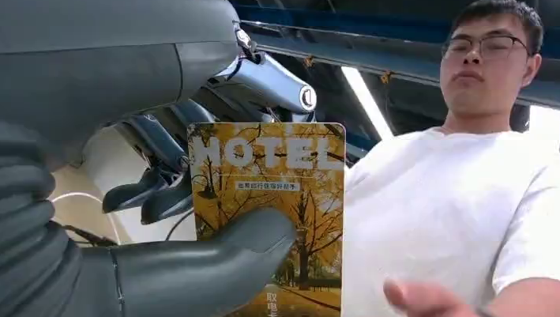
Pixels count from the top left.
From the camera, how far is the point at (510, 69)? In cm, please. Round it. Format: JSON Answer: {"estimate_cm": 58}
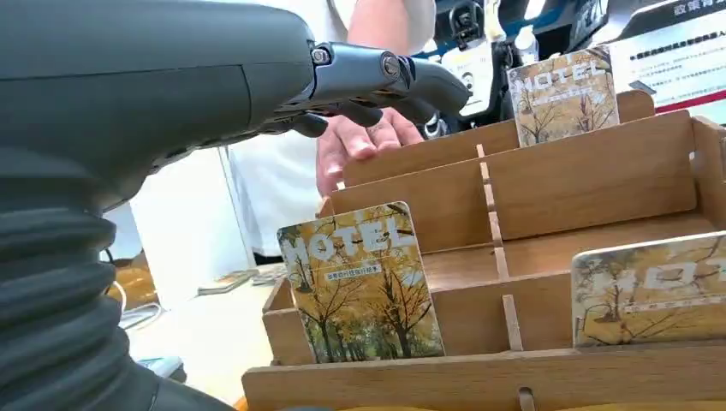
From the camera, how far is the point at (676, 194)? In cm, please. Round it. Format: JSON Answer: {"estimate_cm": 19}
